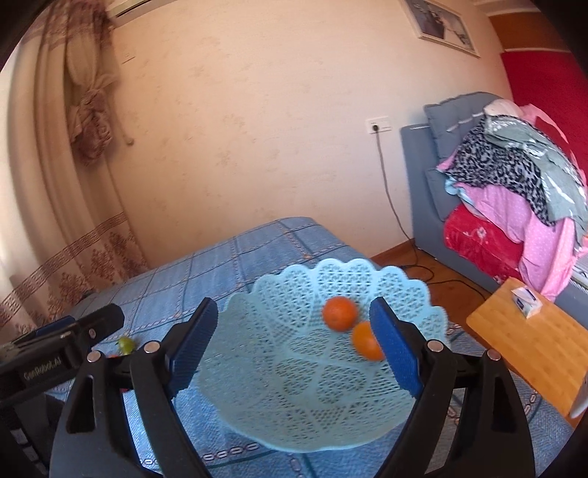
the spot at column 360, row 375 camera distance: 172 millimeters
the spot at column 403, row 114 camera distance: 1182 millimeters
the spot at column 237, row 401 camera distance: 141 millimeters
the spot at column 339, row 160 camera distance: 1204 millimeters
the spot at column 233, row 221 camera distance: 1177 millimeters
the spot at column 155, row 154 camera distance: 951 millimeters
